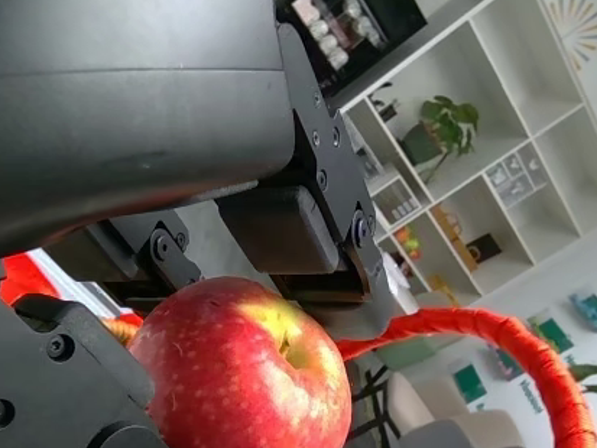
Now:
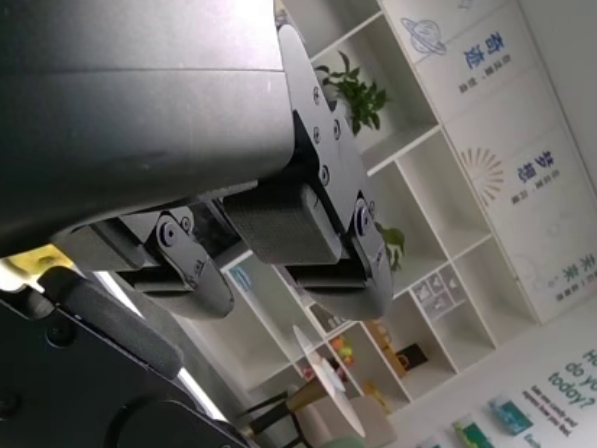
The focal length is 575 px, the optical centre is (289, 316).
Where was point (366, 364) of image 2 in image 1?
[433, 258]
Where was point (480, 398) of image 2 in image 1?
[560, 291]
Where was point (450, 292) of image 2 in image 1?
[529, 175]
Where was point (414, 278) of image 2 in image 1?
[488, 160]
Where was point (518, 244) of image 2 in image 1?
out of view
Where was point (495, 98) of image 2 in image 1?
out of view
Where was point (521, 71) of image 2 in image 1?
out of view
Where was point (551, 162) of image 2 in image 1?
out of view
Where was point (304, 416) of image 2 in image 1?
hidden
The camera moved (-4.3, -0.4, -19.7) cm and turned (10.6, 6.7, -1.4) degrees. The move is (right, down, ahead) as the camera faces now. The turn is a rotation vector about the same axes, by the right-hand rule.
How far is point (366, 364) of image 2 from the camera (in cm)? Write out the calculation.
In image 1: (433, 258)
Lens distortion: small
Without the rotation = (433, 258) rotated by (-10.6, -6.7, 1.4) degrees = (363, 368)
Parallax in y = 368 − 364 = 4 px, too small to triangulate
Depth ≈ 429.3 cm
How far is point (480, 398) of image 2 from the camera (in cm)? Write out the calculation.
In image 1: (560, 291)
Lens distortion: small
Without the rotation = (560, 291) rotated by (-10.6, -6.7, 1.4) degrees = (483, 402)
Parallax in y = 402 − 398 = 4 px, too small to triangulate
Depth ≈ 385.9 cm
